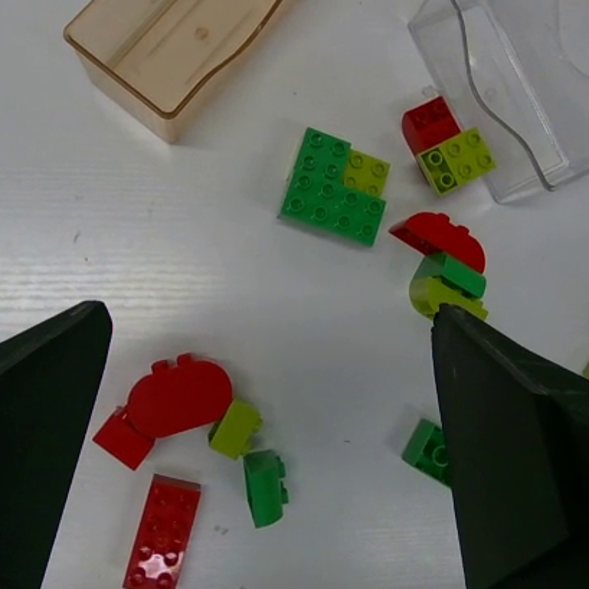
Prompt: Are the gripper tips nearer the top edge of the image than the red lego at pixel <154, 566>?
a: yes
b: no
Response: a

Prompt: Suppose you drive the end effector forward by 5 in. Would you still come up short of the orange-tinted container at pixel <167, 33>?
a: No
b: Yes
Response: b

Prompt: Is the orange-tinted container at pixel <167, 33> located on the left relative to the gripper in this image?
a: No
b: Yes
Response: b

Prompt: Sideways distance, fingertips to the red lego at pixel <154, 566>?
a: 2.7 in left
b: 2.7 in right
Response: a

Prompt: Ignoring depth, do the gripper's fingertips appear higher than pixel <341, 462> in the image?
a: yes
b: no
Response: a

